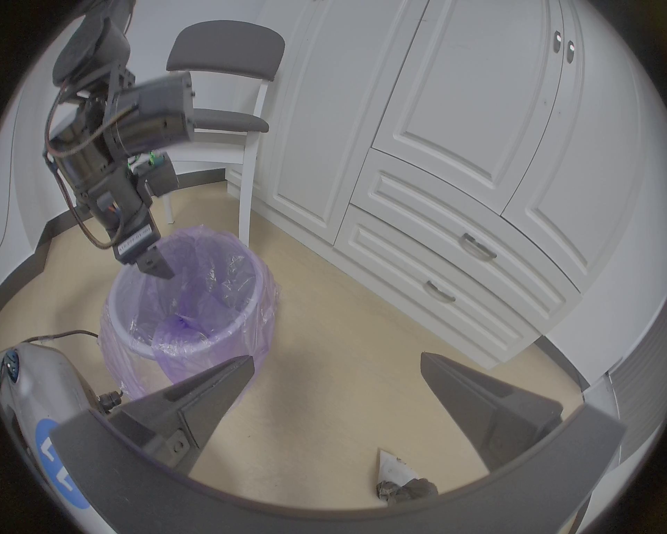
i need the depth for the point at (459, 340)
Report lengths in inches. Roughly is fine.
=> Its depth is about 22 inches.
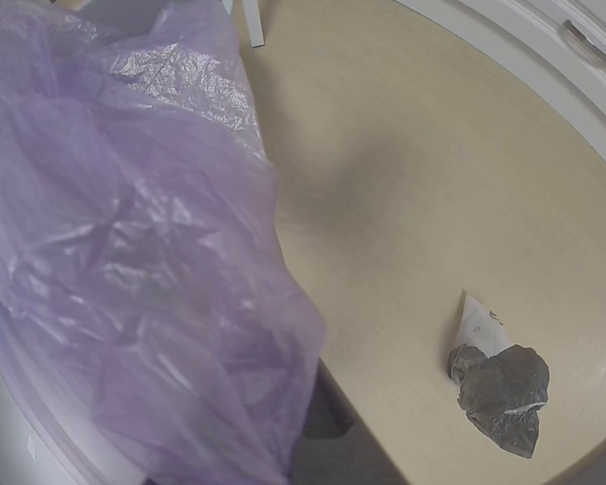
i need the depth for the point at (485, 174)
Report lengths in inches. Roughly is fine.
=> Its depth is about 16 inches.
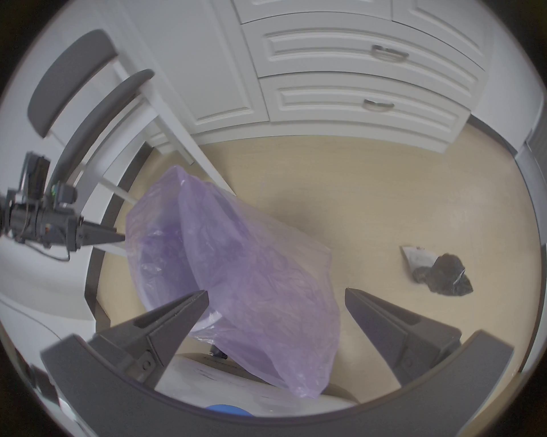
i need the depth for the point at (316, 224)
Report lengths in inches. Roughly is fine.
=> Its depth is about 17 inches.
